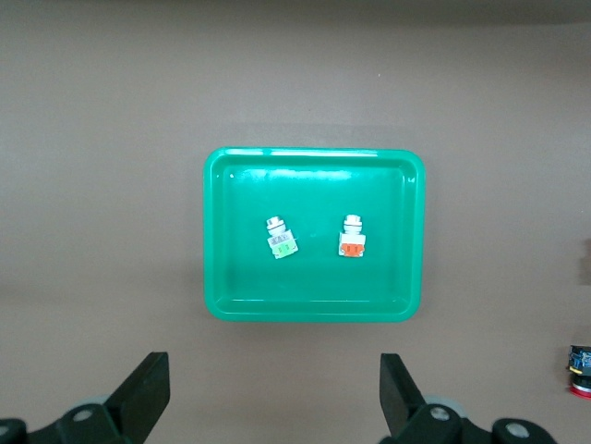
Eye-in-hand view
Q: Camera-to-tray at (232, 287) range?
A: 57.0 centimeters
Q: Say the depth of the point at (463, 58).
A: 54.9 centimeters
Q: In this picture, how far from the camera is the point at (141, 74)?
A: 54.2 centimeters
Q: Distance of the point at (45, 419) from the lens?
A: 58.0 centimeters
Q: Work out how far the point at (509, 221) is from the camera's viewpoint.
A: 57.0 centimeters
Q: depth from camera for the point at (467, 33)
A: 54.6 centimeters
